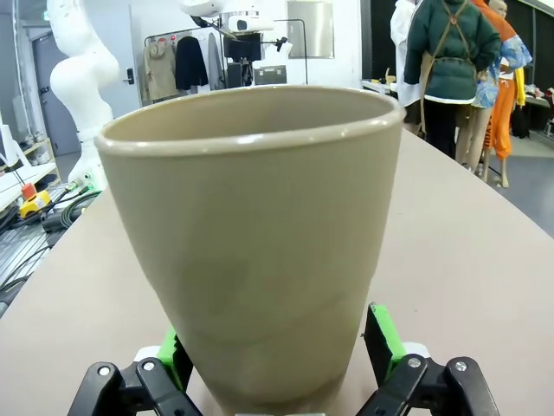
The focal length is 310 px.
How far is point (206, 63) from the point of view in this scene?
135.01 inches

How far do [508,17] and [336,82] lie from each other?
328.3cm

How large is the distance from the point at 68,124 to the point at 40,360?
4.926 m

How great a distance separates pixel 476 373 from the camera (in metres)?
0.078

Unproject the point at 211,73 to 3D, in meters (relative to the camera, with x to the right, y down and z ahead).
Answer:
(-0.831, -1.733, 3.465)

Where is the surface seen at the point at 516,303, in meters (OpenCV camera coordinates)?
(0.195, 0.072, 0.201)

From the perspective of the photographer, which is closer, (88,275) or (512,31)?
(88,275)

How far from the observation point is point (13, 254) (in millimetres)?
551

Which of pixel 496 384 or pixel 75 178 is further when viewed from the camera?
pixel 75 178

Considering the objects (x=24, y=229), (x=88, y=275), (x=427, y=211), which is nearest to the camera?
(x=88, y=275)

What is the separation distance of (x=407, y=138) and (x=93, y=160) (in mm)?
759

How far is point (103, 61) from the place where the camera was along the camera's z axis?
65.4 cm

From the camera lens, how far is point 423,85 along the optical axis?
160.7cm

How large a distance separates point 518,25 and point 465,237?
568.4 centimetres

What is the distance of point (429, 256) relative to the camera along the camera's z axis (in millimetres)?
266

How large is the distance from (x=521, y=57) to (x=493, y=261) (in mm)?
2019

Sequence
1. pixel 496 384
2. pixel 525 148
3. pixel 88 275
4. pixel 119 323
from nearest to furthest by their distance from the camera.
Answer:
pixel 496 384 < pixel 119 323 < pixel 88 275 < pixel 525 148

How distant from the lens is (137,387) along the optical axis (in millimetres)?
87

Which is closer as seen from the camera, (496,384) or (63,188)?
(496,384)

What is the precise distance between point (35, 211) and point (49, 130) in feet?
14.907

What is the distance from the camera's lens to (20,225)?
0.619 m

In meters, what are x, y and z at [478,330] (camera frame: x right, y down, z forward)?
(0.144, 0.083, 0.187)

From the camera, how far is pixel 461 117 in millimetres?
1784
